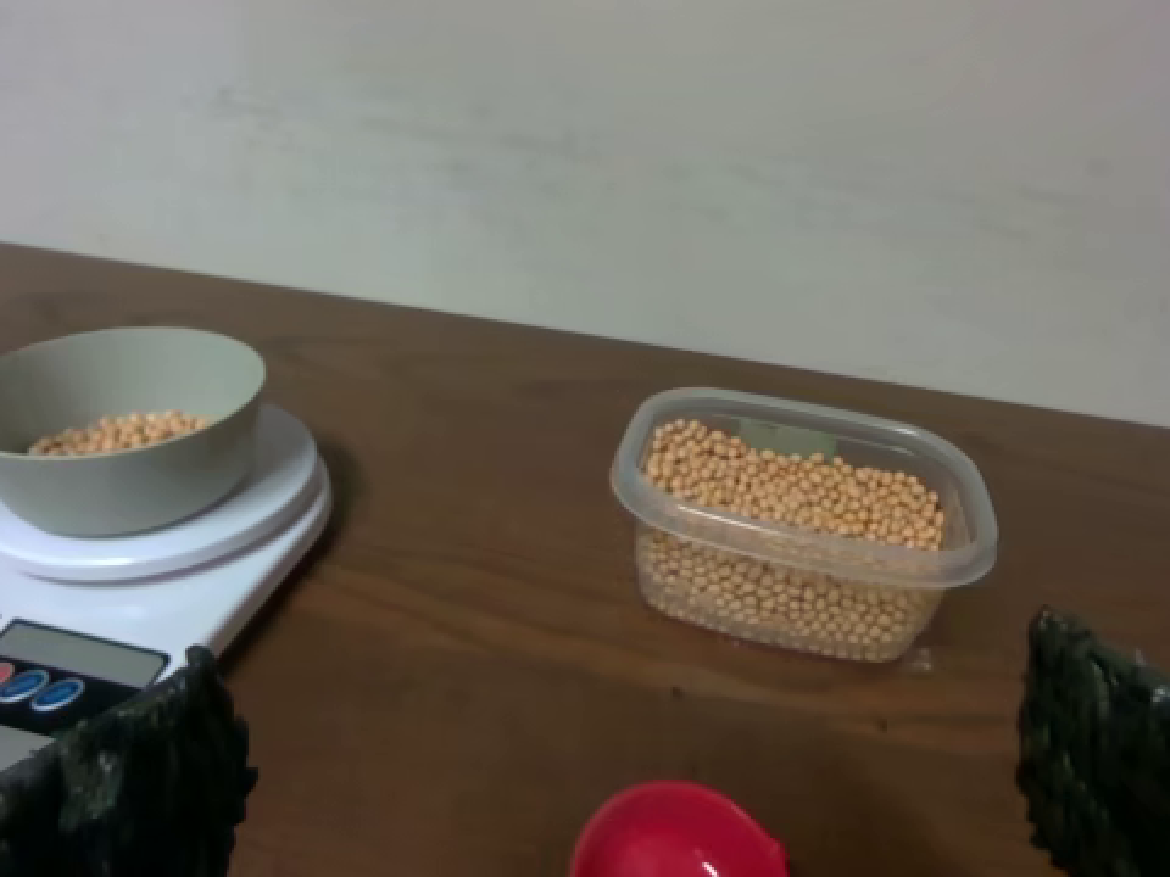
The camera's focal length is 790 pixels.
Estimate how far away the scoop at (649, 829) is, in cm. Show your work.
True size ≈ 5.3 cm
Edge pixels: (583, 829), (761, 829)
Size in pixels = 761 − 583 = 178 px
Distance = focal length × true size ÷ size in pixels = 790 × 5.3 ÷ 178 = 23.5 cm
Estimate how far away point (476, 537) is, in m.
0.397
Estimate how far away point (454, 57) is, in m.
0.551
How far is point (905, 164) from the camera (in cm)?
53.4
